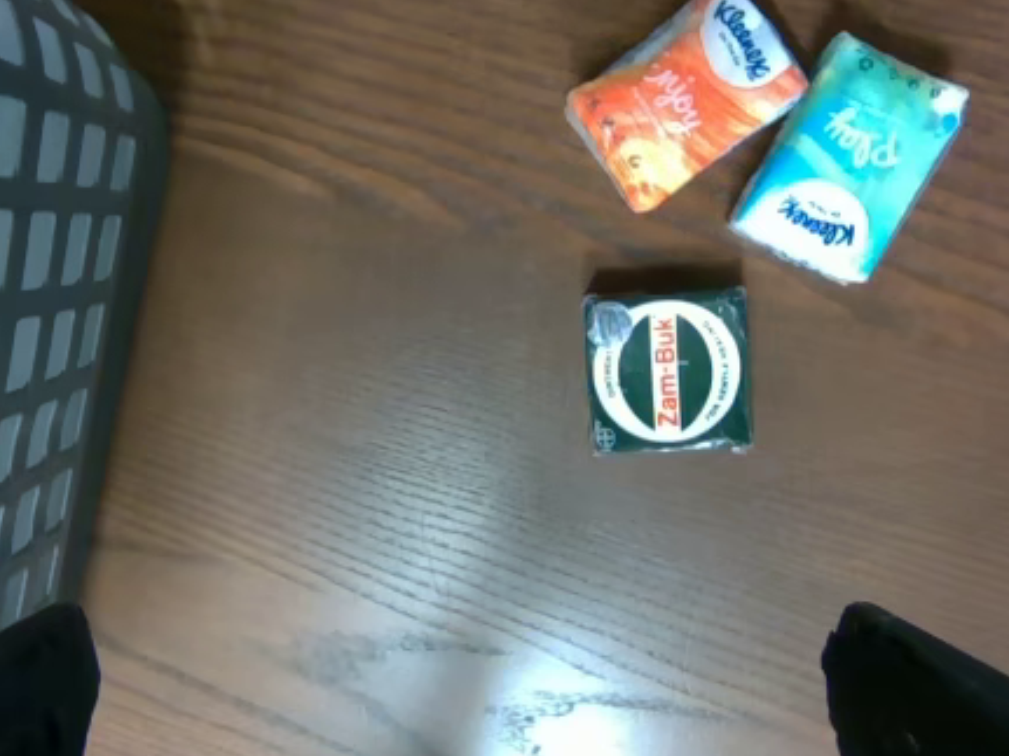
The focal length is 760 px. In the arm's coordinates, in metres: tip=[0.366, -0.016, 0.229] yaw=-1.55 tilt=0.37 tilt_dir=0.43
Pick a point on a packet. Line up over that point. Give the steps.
Packet: at (846, 172)
Where the gripper would land: (534, 392)
Error right in the image ≈ 0.110 m
Error up in the image ≈ 0.087 m
Image right, in the arm's axes = (cos(yaw), sin(yaw)) = (cos(-1.55), sin(-1.55)) = (0.021, -1.000)
Image up, in the arm's axes = (-sin(yaw), cos(yaw)) = (1.000, 0.021)
Move = error right × image right + error up × image up = 0.110 × (0.021, -1.000) + 0.087 × (1.000, 0.021) = (0.089, -0.108) m
New position = tip + move = (0.366, -0.016) + (0.089, -0.108) = (0.455, -0.124) m
Length of the move = √(0.089² + (-0.108)²) = 0.140 m
Lined up before the move (within 0.02 m)? 0.140 ≥ 0.02, so no
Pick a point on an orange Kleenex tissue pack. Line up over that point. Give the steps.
Orange Kleenex tissue pack: at (710, 78)
Where the gripper would land: (534, 392)
Error right in the image ≈ 0.062 m
Error up in the image ≈ 0.120 m
Image right, in the arm's axes = (cos(yaw), sin(yaw)) = (cos(-1.55), sin(-1.55)) = (0.021, -1.000)
Image up, in the arm's axes = (-sin(yaw), cos(yaw)) = (1.000, 0.021)
Move = error right × image right + error up × image up = 0.062 × (0.021, -1.000) + 0.120 × (1.000, 0.021) = (0.121, -0.059) m
New position = tip + move = (0.366, -0.016) + (0.121, -0.059) = (0.487, -0.075) m
Length of the move = √(0.121² + (-0.059)²) = 0.135 m
Lined up before the move (within 0.02 m)? 0.135 ≥ 0.02, so no
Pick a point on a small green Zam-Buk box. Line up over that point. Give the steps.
Small green Zam-Buk box: at (668, 342)
Where the gripper would land: (534, 392)
Error right in the image ≈ 0.053 m
Error up in the image ≈ 0.025 m
Image right, in the arm's axes = (cos(yaw), sin(yaw)) = (cos(-1.55), sin(-1.55)) = (0.021, -1.000)
Image up, in the arm's axes = (-sin(yaw), cos(yaw)) = (1.000, 0.021)
Move = error right × image right + error up × image up = 0.053 × (0.021, -1.000) + 0.025 × (1.000, 0.021) = (0.026, -0.052) m
New position = tip + move = (0.366, -0.016) + (0.026, -0.052) = (0.392, -0.068) m
Length of the move = √(0.026² + (-0.052)²) = 0.058 m
Lined up before the move (within 0.02 m)? 0.058 ≥ 0.02, so no
